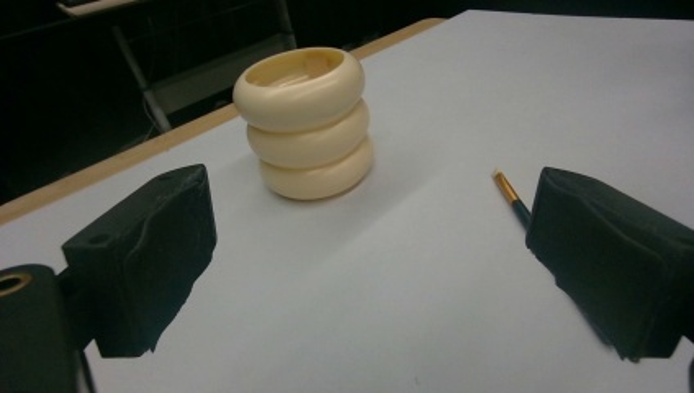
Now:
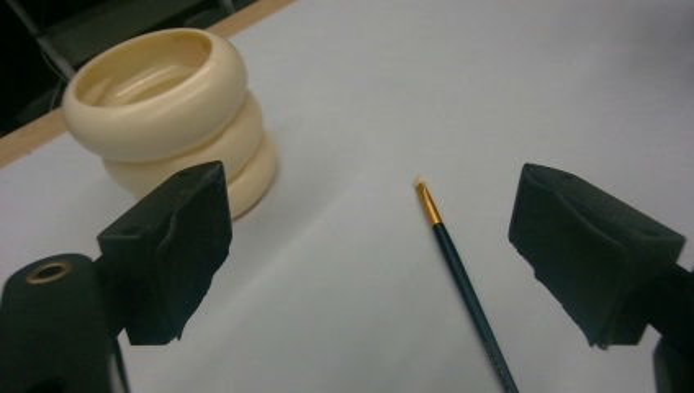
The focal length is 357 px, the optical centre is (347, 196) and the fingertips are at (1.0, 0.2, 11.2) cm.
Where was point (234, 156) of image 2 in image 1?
[345, 142]
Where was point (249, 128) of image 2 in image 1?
[358, 125]
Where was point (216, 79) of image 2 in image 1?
[346, 77]
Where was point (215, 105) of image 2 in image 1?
[342, 96]
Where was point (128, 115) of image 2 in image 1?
[280, 93]
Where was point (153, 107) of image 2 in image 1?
[298, 90]
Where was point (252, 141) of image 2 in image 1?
[357, 137]
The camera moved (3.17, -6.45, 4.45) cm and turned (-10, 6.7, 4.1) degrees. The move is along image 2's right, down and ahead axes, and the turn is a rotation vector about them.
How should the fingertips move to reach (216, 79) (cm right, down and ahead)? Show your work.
In image 1: (346, 77)
Lens distortion: small
With the camera's turn undone = (346, 77) rotated by (10, -6.7, -4.1) degrees = (291, 3)
Parallax in y = 3 - 79 = -76 px
Pixels from centre = 3 - 196 = -193 px
Depth = (focal length × move down - pixels from centre × move ahead) / parallax = (357 × (-6.45) - (-193) × 4.45) / (-76) = (-2302.65 - (-858.85)) / (-76) = -1443.8 / (-76) = 19.0 cm
Right of the camera = (x - centre x) × depth / focal length = (216 - 347) × 19.0 / 357 = -7.0 cm
Down from the camera = (y - centre y) × depth / focal length = (79 - 196) × 19.0 / 357 = -6.2 cm
From the fingertips = (right, down, depth) - fingertips = (-7.0, -6.2, 19.0) - (1.0, 0.2, 11.2) = (-8.0, -6.4, 7.8) cm
Between the fingers? no
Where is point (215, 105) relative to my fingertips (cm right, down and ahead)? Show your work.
In image 1: (342, 96)
Lens distortion: small
With the camera's turn undone = (342, 96) rotated by (10, -6.7, -4.1) degrees = (288, 25)
Parallax in y = 25 - 105 = -80 px
Pixels from centre = 25 - 196 = -171 px
Depth = (focal length × move down - pixels from centre × move ahead) / parallax = (357 × (-6.45) - (-171) × 4.45) / (-80) = (-2302.65 - (-760.95)) / (-80) = -1541.7 / (-80) = 19.3 cm
Right of the camera = (x - centre x) × depth / focal length = (215 - 347) × 19.3 / 357 = -7.1 cm
Down from the camera = (y - centre y) × depth / focal length = (105 - 196) × 19.3 / 357 = -4.9 cm
From the fingertips = (right, down, depth) - fingertips = (-7.1, -4.9, 19.3) - (1.0, 0.2, 11.2) = (-8.1, -5.1, 8.1) cm
Between the fingers? no
